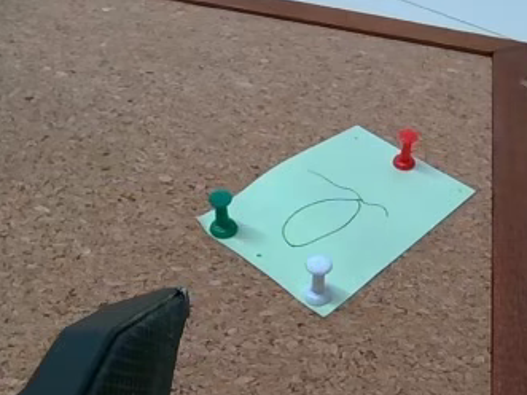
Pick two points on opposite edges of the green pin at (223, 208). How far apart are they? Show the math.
Actual span ≈ 1.4 cm
Edges: (223, 190), (223, 238)
Apparent span = 238 - 190 = 48 px
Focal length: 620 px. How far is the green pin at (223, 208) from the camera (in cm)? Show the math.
Distance from the camera = focal length × actual span / apparent span = 620 × 1.4 / 48 = 18.1 cm
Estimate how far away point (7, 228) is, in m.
0.171
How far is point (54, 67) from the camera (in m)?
0.235
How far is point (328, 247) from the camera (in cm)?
17.9
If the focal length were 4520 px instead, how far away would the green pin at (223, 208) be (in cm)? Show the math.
Distance from the camera = focal length × actual span / apparent span = 4520 × 1.4 / 48 = 131.8 cm
